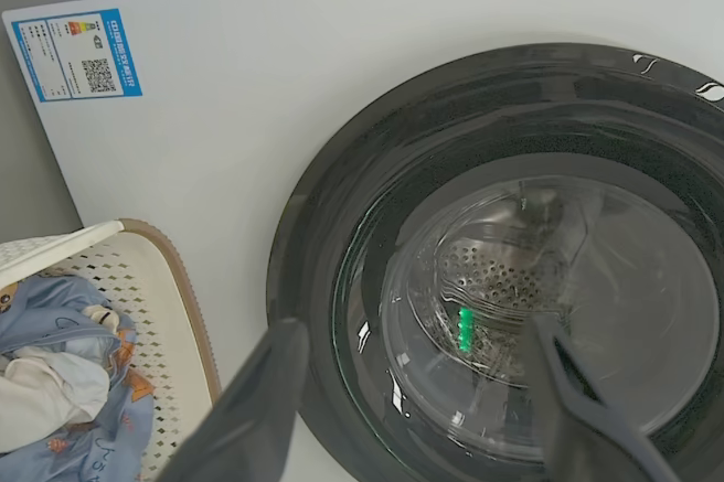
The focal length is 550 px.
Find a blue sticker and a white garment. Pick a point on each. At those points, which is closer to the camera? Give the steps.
Blue sticker: pixel (74, 49), depth ≈ 42.5 cm
White garment: pixel (30, 393), depth ≈ 38.2 cm
Comparison: 38.2 < 42.5
Answer: white garment
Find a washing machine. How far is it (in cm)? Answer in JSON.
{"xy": [688, 145], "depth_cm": 36.1}
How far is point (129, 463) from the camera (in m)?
0.463
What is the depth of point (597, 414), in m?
0.084
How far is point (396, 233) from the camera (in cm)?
43.4
